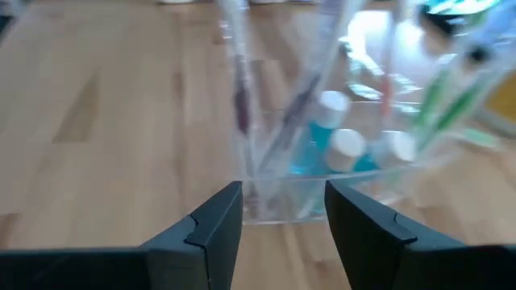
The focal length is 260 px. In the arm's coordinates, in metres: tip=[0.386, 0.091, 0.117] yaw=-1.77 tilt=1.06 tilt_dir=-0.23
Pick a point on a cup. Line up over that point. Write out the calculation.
Cup: at (323, 161)
Where the gripper would land: (267, 269)
Offset right in the picture ≈ 0.037 m
Offset up in the picture ≈ 0.058 m
Picture right, in the arm's axes = (cos(yaw), sin(yaw)) = (cos(-1.77), sin(-1.77)) = (-0.198, -0.980)
Picture up, in the arm's axes = (-sin(yaw), cos(yaw)) = (0.980, -0.198)
Move = offset right * picture right + offset up * picture up = 0.037 * (-0.198, -0.980) + 0.058 * (0.980, -0.198) = (0.050, -0.048) m
Target = tip + move = (0.386, 0.091) + (0.050, -0.048) = (0.436, 0.043) m
Length of the move = sqrt(0.050^2 + (-0.048)^2) = 0.069 m
Lined up before the move (within 0.02 m)? 0.069 >= 0.02, so no
